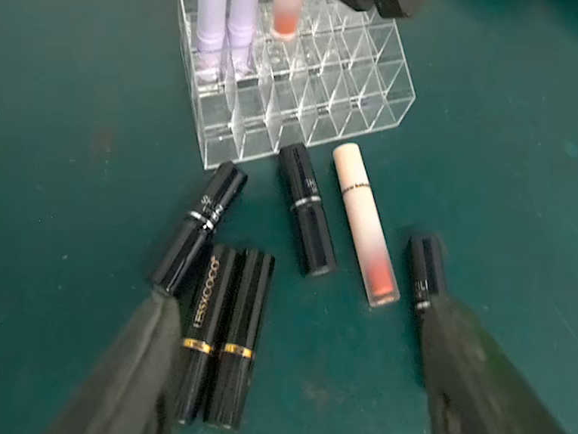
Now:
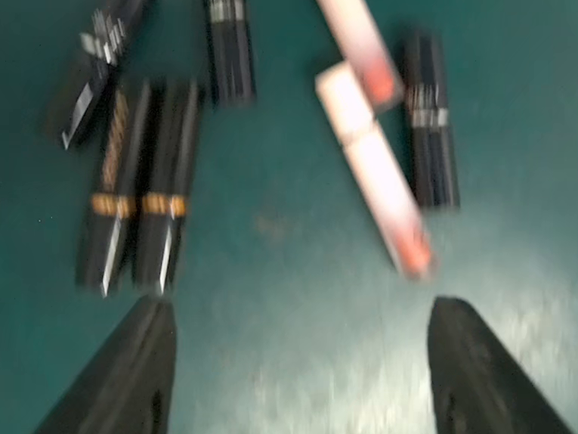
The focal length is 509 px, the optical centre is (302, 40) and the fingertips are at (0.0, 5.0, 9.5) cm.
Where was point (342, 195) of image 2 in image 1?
[377, 373]
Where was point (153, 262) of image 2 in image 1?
[224, 405]
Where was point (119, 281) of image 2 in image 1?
[195, 416]
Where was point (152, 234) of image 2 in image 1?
[227, 376]
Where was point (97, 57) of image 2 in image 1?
[200, 226]
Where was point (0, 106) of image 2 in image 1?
[120, 260]
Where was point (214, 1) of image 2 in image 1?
[295, 191]
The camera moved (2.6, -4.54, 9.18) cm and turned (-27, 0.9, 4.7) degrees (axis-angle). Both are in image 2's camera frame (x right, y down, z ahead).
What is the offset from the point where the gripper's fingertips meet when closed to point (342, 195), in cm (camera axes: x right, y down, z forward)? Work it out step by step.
Match in image 1: (377, 373)
Lens distortion: small, but non-square pixels can throw off triangulation
Depth by eye ≈ 23.5 cm
Right of the camera ≈ 1.9 cm
Down from the camera ≈ 6.7 cm
From the fingertips = (right, down, depth) − fingertips = (1.9, 6.7, 23.5) − (0.0, 5.0, 9.5) = (1.9, 1.7, 14.0) cm
Between the fingers? no
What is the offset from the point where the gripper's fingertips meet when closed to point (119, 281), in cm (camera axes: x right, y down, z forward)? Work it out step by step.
Match in image 1: (195, 416)
Lens distortion: small
With the camera's turn undone = (195, 416) rotated by (27, -0.9, -4.7) degrees = (224, 131)
Parallax in y = 131 − 281 = -150 px
Pixels from centre = 131 − 40 = 91 px
Depth = (focal length × move down − pixels from centre × move ahead) / parallax = (509 × (-4.54) − 91 × 9.18) / (-150) = (-2310.86 − 835.38) / (-150) = -3146.24 / (-150) = 21.0 cm
Right of the camera ≈ -7.5 cm
Down from the camera ≈ 9.3 cm
From the fingertips = (right, down, depth) − fingertips = (-7.5, 9.3, 21.0) − (0.0, 5.0, 9.5) = (-7.5, 4.3, 11.5) cm
Between the fingers? no
